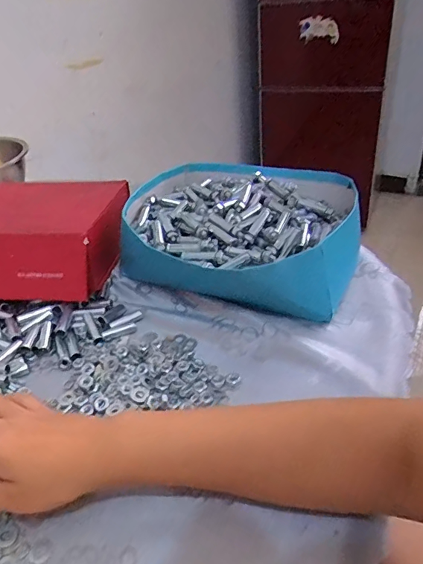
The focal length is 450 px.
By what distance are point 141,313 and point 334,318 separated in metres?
0.22

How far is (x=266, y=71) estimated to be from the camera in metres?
2.00

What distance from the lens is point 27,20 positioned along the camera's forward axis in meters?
1.20

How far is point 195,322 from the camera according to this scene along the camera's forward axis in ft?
1.68

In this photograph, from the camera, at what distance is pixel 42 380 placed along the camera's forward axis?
44.8 cm

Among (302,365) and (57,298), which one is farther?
(57,298)

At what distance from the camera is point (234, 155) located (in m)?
2.10

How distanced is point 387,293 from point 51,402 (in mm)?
393

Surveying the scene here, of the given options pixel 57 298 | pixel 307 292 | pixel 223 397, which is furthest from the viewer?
pixel 57 298

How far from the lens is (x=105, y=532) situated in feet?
1.05

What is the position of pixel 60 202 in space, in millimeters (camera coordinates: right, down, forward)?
(-196, -103, 580)

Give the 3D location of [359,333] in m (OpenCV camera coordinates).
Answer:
(0.158, 0.055, 0.476)

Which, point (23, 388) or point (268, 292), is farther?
point (268, 292)

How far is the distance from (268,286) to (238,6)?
1800 mm

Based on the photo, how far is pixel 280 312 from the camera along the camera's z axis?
1.665 feet

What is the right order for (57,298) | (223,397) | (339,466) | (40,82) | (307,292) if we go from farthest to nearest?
(40,82) > (57,298) > (307,292) > (223,397) > (339,466)

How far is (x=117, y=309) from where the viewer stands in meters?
0.53

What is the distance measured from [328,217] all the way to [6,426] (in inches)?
17.43

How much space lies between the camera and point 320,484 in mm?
302

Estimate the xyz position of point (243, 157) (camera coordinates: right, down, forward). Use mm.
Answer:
(153, -591, 2114)

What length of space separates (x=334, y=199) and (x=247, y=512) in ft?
1.38

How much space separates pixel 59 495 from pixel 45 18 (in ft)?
4.16

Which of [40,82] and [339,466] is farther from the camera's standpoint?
[40,82]
